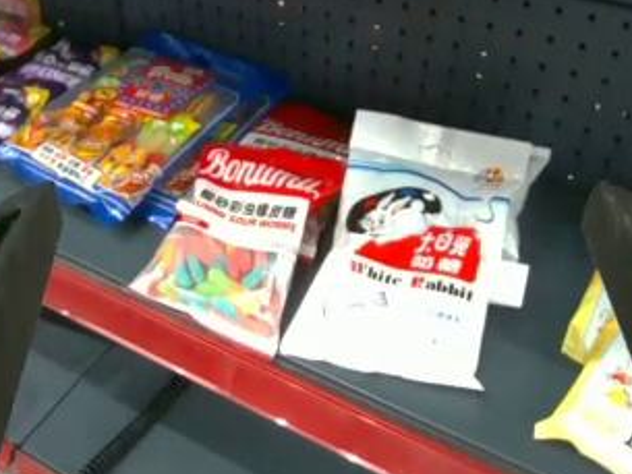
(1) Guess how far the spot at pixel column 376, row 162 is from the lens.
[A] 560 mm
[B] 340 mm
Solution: [A] 560 mm
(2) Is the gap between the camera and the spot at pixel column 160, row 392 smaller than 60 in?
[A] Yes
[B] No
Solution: [A] Yes
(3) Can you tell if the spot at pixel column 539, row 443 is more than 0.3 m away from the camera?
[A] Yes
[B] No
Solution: [A] Yes
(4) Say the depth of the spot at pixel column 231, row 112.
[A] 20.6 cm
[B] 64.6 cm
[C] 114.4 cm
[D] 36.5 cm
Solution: [B] 64.6 cm
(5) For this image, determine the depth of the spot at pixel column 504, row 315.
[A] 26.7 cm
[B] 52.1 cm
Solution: [B] 52.1 cm
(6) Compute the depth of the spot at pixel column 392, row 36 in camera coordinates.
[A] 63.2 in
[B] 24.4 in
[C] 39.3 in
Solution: [B] 24.4 in
